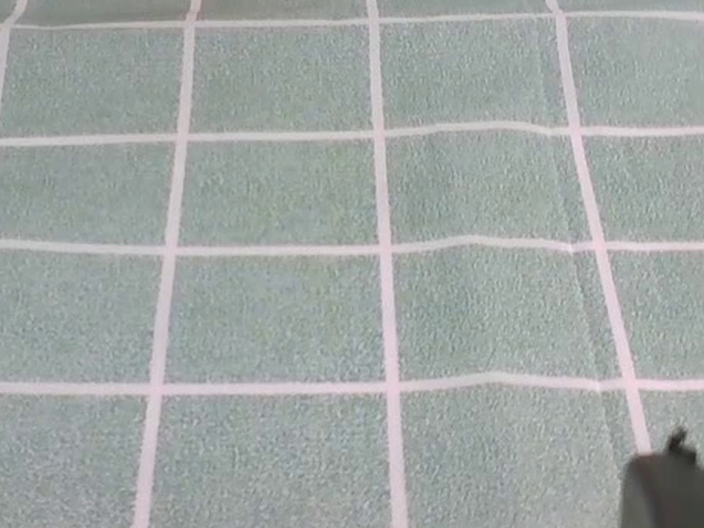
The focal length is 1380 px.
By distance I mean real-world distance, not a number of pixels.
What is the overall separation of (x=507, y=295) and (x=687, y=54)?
0.10m

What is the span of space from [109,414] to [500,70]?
140 mm

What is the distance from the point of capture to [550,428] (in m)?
0.27

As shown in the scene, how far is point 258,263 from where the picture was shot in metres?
0.30

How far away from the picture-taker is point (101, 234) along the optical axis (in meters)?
0.31

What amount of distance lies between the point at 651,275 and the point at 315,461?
0.285 ft

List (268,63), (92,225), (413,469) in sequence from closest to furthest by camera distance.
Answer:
(413,469) → (92,225) → (268,63)

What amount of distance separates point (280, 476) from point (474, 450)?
0.04m

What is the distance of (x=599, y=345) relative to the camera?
0.944 feet

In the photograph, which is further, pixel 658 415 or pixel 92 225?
pixel 92 225

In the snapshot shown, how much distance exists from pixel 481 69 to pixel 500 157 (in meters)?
0.03

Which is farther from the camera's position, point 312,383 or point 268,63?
point 268,63

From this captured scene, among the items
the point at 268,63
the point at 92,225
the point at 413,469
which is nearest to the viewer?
the point at 413,469

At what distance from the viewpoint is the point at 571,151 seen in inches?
13.00

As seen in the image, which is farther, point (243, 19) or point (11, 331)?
point (243, 19)

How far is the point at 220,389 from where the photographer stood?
28.0cm

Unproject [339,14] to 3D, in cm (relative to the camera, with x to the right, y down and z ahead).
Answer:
(-0.3, -6.7, 37.1)

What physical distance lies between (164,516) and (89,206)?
8.9 centimetres

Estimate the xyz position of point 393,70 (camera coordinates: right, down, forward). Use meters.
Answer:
(0.011, -0.049, 0.353)

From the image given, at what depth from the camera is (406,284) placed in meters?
0.30

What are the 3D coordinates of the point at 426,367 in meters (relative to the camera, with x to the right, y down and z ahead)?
(0.015, 0.021, 0.284)

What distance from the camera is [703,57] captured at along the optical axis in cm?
35.6

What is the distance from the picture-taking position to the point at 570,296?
0.977 feet
